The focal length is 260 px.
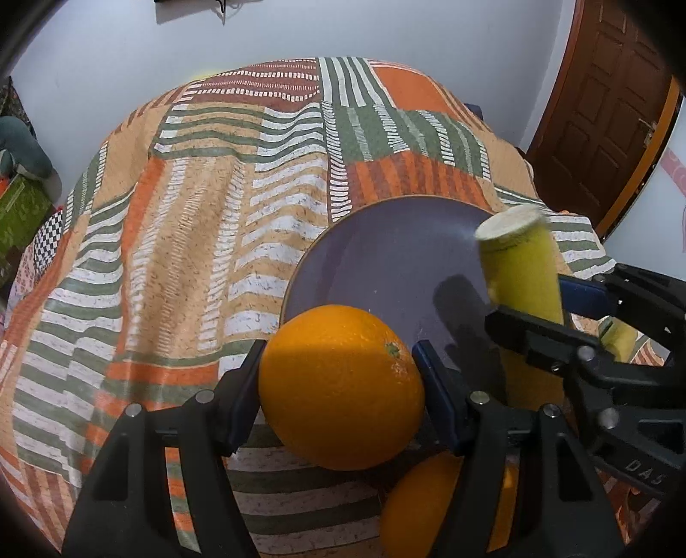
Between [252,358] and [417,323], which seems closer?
[252,358]

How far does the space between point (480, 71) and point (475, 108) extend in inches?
13.39

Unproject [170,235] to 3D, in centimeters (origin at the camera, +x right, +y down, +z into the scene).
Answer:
(-12.4, -3.0, 15.7)

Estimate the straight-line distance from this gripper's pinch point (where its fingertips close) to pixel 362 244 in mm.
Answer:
68

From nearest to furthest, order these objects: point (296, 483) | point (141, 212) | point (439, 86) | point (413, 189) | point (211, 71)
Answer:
point (296, 483)
point (141, 212)
point (413, 189)
point (439, 86)
point (211, 71)

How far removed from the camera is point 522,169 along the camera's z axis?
0.325m

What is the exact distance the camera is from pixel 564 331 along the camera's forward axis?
0.070 meters

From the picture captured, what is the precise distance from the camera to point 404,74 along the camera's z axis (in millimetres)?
376

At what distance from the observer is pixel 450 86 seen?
3.497 ft

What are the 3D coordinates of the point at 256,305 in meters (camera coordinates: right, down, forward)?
(-0.049, 0.016, 0.142)

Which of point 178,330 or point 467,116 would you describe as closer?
point 178,330

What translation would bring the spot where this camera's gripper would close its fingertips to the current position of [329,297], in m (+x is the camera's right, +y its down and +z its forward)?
(-0.008, -0.023, 0.016)

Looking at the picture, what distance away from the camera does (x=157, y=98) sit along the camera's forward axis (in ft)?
0.777

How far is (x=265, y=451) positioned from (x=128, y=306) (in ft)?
0.404

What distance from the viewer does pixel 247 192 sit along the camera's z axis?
0.722ft

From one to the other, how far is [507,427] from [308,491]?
94mm

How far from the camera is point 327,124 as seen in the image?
26.6 cm

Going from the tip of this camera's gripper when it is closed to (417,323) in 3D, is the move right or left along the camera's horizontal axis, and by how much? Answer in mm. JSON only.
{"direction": "right", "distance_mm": 43}

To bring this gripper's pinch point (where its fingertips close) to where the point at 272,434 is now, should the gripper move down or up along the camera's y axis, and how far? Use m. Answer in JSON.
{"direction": "down", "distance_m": 0.040}

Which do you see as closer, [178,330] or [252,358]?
[252,358]

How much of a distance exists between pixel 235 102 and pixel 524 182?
424 millimetres

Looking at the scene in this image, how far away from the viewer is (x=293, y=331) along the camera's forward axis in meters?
0.086

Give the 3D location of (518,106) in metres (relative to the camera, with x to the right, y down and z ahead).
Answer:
(1.217, -1.192, 1.246)

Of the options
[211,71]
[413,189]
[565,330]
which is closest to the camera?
[565,330]

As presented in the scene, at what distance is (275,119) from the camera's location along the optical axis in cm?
26.5

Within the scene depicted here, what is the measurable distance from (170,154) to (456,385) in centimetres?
29.1

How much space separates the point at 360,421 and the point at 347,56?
124.3 centimetres
